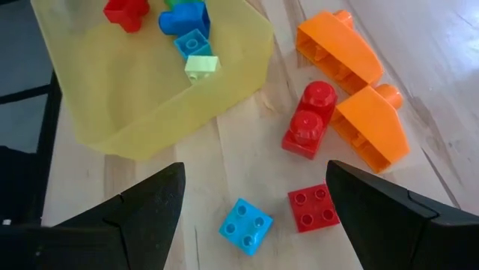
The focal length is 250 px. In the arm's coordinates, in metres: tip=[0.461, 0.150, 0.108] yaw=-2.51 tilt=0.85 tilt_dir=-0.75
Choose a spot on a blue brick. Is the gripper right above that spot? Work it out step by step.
Blue brick: pixel (245, 224)
Spot straight below the gripper: (278, 213)
Offset right in the image ≈ -0.024 m
Offset up in the image ≈ -0.011 m
Image right, in the arm's axes = (cos(yaw), sin(yaw)) = (cos(-2.51), sin(-2.51)) = (-0.807, -0.590)
Image up, in the arm's axes = (-sin(yaw), cos(yaw)) = (0.590, -0.807)
Move = offset right * image right + offset up * image up = -0.024 * (-0.807, -0.590) + (-0.011) * (0.590, -0.807) = (0.013, 0.023) m
Target = tip + move = (0.461, 0.150) + (0.013, 0.023) = (0.474, 0.173) m
Length of the move = sqrt(0.013^2 + 0.023^2) = 0.026 m
Lined up (within 0.02 m)? 0.026 >= 0.02, so no
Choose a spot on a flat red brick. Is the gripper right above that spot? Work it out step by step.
Flat red brick: pixel (313, 208)
Spot straight below the gripper: (278, 213)
Offset right in the image ≈ 0.028 m
Offset up in the image ≈ 0.001 m
Image right, in the arm's axes = (cos(yaw), sin(yaw)) = (cos(-2.51), sin(-2.51)) = (-0.807, -0.590)
Image up, in the arm's axes = (-sin(yaw), cos(yaw)) = (0.590, -0.807)
Move = offset right * image right + offset up * image up = 0.028 * (-0.807, -0.590) + 0.001 * (0.590, -0.807) = (-0.022, -0.017) m
Target = tip + move = (0.461, 0.150) + (-0.022, -0.017) = (0.439, 0.133) m
Length of the move = sqrt((-0.022)^2 + (-0.017)^2) = 0.028 m
Lined up (within 0.02 m)? 0.028 >= 0.02, so no
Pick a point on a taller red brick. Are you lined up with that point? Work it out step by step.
Taller red brick: pixel (307, 120)
Spot straight below the gripper: (278, 213)
Offset right in the image ≈ 0.030 m
Offset up in the image ≈ 0.067 m
Image right, in the arm's axes = (cos(yaw), sin(yaw)) = (cos(-2.51), sin(-2.51)) = (-0.807, -0.590)
Image up, in the arm's axes = (-sin(yaw), cos(yaw)) = (0.590, -0.807)
Move = offset right * image right + offset up * image up = 0.030 * (-0.807, -0.590) + 0.067 * (0.590, -0.807) = (0.015, -0.072) m
Target = tip + move = (0.461, 0.150) + (0.015, -0.072) = (0.476, 0.078) m
Length of the move = sqrt(0.015^2 + (-0.072)^2) = 0.074 m
Lined up (within 0.02 m)? 0.074 >= 0.02, so no
